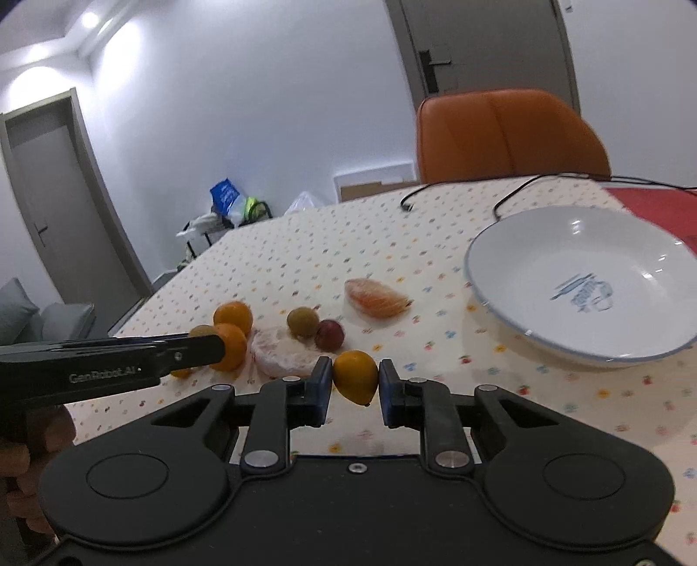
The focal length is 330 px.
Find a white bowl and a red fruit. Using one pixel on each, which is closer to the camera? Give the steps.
White bowl: pixel (599, 285), depth: about 20.6 cm
Red fruit: pixel (330, 335), depth: about 23.2 cm
Compare the depths: 20.6 < 23.2
Closer to the camera: white bowl
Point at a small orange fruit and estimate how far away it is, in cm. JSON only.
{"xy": [235, 313], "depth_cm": 27.2}
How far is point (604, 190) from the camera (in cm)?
35.6
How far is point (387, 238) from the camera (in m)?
0.380
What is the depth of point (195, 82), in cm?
151.3
